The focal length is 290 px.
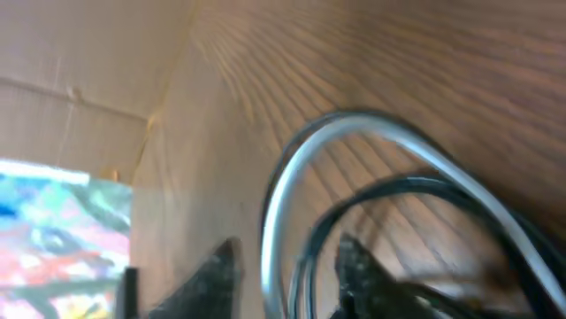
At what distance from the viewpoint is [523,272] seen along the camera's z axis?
94mm

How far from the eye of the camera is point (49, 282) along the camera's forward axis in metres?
0.907

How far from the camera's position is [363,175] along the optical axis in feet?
0.515

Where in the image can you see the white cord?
[275, 204]

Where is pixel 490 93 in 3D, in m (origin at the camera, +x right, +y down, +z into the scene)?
(0.085, -0.026, 0.115)

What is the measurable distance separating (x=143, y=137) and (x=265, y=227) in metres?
0.671

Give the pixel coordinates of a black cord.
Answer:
[389,190]

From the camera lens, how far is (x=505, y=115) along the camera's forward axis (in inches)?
4.29

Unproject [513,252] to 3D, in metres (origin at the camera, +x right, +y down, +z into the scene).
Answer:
(0.080, 0.032, 0.097)

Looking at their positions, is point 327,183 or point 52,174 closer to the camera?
point 327,183

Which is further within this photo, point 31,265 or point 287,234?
point 31,265

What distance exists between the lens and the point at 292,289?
0.182m

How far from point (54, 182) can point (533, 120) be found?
948mm

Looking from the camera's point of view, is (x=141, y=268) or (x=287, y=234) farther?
(x=141, y=268)

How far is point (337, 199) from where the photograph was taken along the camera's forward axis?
0.553 feet

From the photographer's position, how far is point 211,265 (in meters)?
0.078

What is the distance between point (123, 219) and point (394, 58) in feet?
3.111

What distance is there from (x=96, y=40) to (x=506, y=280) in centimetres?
77.3

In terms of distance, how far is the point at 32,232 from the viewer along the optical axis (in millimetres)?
800
